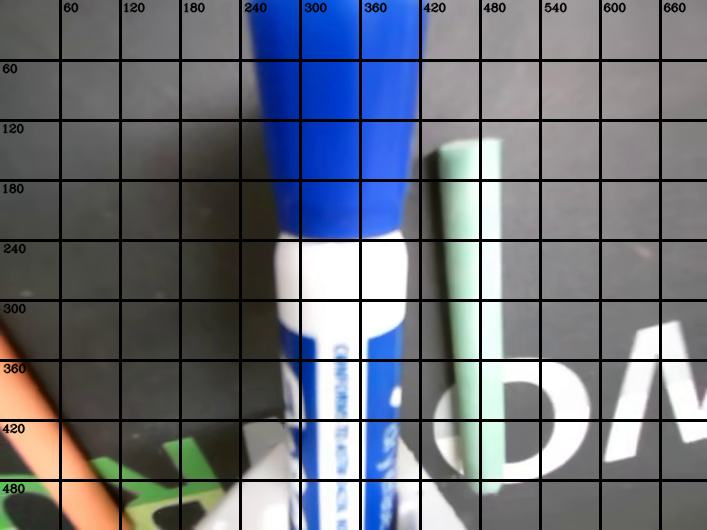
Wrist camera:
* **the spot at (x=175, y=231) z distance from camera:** 7.4 cm
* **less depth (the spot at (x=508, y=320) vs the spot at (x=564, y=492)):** the spot at (x=508, y=320)
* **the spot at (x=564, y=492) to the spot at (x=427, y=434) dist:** 4.5 cm
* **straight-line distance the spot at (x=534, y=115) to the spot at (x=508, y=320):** 4.1 cm
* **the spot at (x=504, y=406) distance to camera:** 9.3 cm
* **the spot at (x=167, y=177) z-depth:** 7.0 cm
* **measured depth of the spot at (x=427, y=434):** 9.6 cm
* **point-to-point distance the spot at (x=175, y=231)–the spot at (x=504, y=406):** 8.4 cm
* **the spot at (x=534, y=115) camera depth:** 6.7 cm
